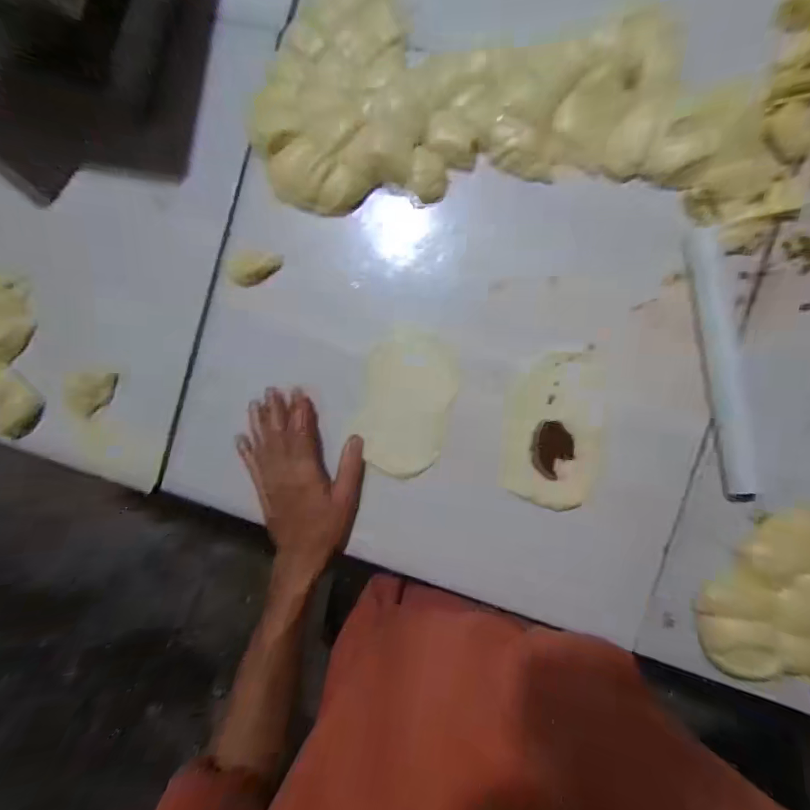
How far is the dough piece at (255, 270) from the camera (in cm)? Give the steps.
Opposite edges: (227, 267), (282, 266)
Actual span ~ 5.6 cm
Apparent span = sqrt((282 - 227)**2 + (267 - 266)**2) = 55 px
Focal length ~ 430 px
Depth = focal length * actual span / apparent span = 430 * 5.6 / 55 = 43.8 cm
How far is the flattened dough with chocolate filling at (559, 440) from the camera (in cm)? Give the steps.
Opposite edges: (565, 351), (545, 508)
Actual span ~ 15.0 cm
Apparent span = sqrt((565 - 545)**2 + (508 - 351)**2) = 158 px
Depth = focal length * actual span / apparent span = 430 * 15.0 / 158 = 40.8 cm
